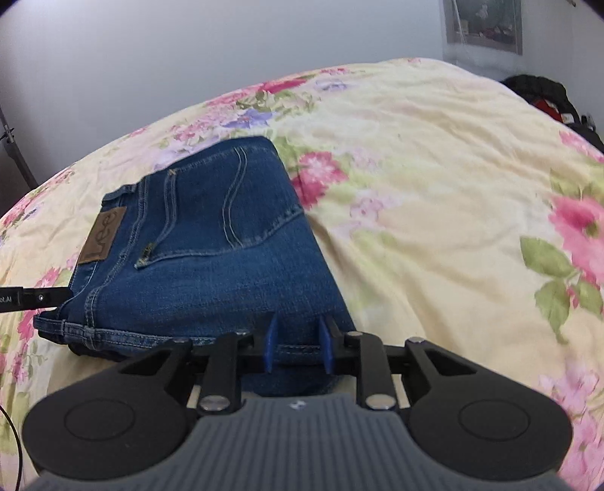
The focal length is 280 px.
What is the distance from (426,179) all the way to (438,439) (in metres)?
0.275

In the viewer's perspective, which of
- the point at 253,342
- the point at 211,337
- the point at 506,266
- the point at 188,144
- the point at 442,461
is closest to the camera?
the point at 442,461

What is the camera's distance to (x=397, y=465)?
0.037m

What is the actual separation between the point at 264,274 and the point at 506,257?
0.624 feet

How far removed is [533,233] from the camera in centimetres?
18.9

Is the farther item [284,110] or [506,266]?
[284,110]

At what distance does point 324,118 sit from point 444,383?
42.3 centimetres

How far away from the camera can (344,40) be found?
1382 mm

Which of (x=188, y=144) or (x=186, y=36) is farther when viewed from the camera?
(x=186, y=36)

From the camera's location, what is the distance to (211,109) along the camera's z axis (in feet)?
1.920

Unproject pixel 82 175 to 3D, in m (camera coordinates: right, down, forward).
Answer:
(-0.573, -0.209, 0.563)

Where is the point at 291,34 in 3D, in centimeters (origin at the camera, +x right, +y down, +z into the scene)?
(-5.1, -133.3, 134.0)

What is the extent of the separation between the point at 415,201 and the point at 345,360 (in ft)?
0.674

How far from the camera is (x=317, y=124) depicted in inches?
15.45

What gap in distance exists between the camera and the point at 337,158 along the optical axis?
324 millimetres

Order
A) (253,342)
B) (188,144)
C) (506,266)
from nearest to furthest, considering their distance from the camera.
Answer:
(253,342)
(506,266)
(188,144)

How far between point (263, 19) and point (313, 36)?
0.326 metres

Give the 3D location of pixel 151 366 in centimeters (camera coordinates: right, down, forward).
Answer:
(-4.5, 3.4, 7.3)

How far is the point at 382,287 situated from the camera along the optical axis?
191 millimetres

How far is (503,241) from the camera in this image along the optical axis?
0.195 meters

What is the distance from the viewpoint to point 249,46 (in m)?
1.363

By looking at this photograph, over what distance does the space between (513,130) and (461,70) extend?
0.393 m
